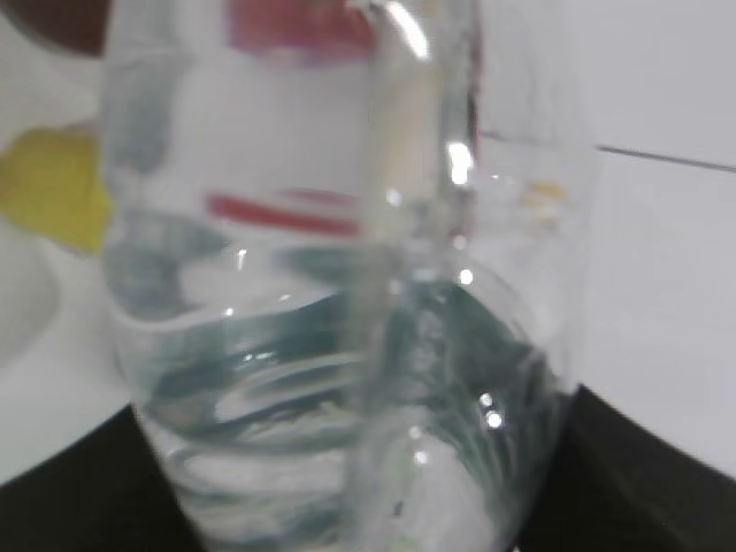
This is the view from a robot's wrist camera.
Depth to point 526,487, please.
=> The camera is 0.100 m from point 526,487.
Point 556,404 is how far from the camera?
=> It's roughly 0.089 m from the lens.
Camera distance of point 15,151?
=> 0.240 m from the camera.
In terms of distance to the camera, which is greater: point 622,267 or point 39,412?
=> It would be point 622,267.
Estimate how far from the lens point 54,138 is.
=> About 0.254 m.
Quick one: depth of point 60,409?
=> I'd say 0.295 m.
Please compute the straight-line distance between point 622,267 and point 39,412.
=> 0.347 m
